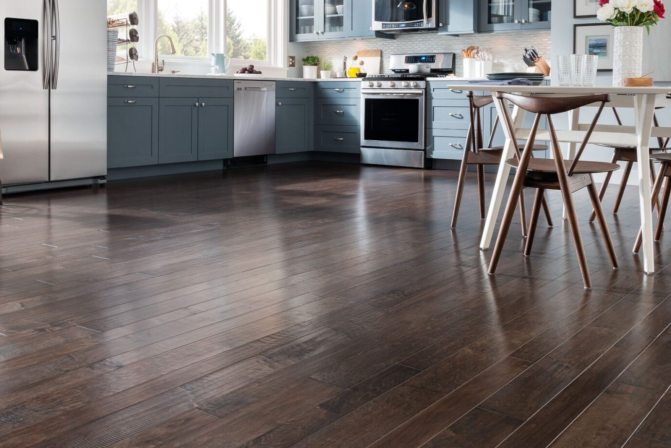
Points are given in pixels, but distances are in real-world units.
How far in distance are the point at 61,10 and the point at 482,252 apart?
11.5 ft

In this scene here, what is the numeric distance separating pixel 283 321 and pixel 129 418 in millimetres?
791

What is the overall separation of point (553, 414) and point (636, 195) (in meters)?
4.09

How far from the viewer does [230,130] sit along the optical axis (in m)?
7.09

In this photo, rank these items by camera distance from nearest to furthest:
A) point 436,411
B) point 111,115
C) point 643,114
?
point 436,411 < point 643,114 < point 111,115

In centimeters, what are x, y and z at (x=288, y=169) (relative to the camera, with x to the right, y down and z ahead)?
(-44, -52, 723)

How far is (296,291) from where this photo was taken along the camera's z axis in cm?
272

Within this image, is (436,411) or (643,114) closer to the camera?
(436,411)

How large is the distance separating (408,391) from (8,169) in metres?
4.08

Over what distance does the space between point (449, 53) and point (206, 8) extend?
2455 millimetres

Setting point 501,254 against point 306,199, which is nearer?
point 501,254

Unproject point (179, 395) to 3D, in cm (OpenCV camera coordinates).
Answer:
(-36, 39, 177)

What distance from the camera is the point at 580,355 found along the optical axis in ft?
6.82

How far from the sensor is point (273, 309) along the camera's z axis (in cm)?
250

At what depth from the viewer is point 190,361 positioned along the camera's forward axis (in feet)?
6.55

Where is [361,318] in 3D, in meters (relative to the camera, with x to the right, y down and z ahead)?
(0.08, 0.29, 2.40)

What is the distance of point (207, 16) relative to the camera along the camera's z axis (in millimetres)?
7623

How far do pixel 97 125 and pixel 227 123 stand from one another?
1.64 metres

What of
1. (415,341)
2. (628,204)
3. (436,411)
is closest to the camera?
(436,411)

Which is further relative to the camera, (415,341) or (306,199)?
(306,199)

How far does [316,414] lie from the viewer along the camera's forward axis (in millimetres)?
1672

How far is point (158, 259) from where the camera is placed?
3236 mm

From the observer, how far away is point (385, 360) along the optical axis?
202 centimetres
